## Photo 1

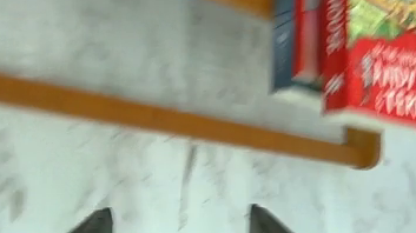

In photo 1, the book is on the right.
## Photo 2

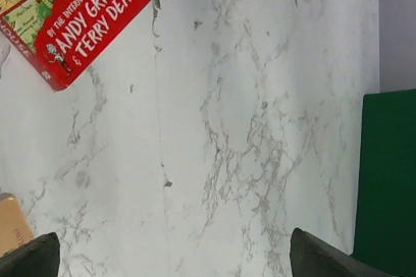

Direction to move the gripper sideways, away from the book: right.
